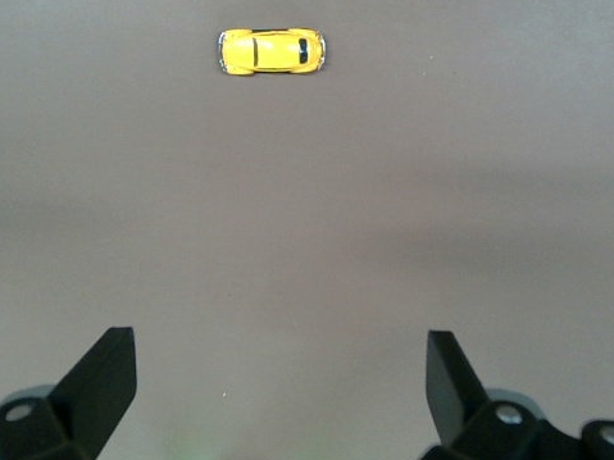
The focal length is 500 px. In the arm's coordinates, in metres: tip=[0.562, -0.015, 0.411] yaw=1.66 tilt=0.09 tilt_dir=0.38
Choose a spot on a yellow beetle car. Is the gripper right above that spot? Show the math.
Yellow beetle car: at (248, 50)
Where the gripper would land: (295, 140)
Error right in the image ≈ -0.047 m
Error up in the image ≈ 0.101 m
Image right, in the arm's axes = (cos(yaw), sin(yaw)) = (cos(1.66), sin(1.66)) = (-0.089, 0.996)
Image up, in the arm's axes = (-sin(yaw), cos(yaw)) = (-0.996, -0.089)
Move = error right * image right + error up * image up = -0.047 * (-0.089, 0.996) + 0.101 * (-0.996, -0.089) = (-0.096, -0.056) m
Target = tip + move = (0.562, -0.015) + (-0.096, -0.056) = (0.466, -0.071) m
Distance to move = sqrt((-0.096)^2 + (-0.056)^2) = 0.111 m
Lined up (within 0.02 m)? 0.111 >= 0.02, so no
